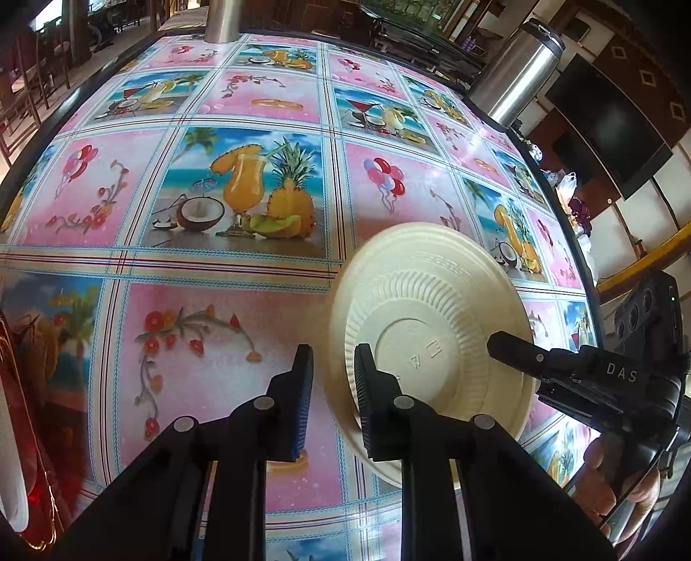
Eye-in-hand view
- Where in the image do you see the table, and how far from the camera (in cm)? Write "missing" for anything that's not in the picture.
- (x=216, y=108), 20 cm
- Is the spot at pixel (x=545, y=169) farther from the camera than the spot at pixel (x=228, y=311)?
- yes
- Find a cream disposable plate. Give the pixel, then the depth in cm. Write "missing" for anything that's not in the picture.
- (x=425, y=327), 17 cm
